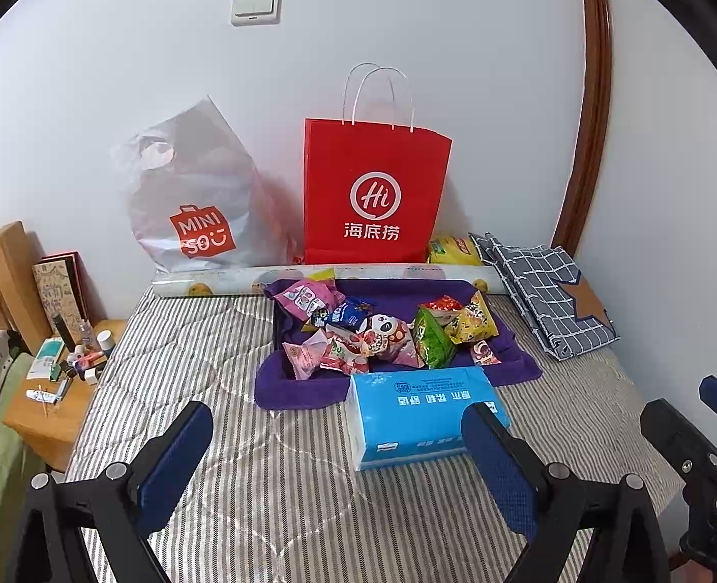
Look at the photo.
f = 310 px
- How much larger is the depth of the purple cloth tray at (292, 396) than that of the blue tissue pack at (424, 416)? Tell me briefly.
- I'd say 4.6cm.
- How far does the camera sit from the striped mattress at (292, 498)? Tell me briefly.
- That's 23.4cm.
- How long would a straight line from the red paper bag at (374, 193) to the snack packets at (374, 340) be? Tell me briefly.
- Straight line: 25.8cm.
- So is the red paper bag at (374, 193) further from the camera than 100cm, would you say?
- Nope
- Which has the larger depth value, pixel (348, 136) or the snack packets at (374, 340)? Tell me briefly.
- Pixel (348, 136).
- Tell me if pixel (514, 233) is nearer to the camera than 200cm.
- Yep
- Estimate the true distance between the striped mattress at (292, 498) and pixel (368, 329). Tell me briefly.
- approx 20.5cm
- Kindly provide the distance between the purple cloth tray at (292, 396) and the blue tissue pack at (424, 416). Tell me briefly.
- roughly 13.9cm
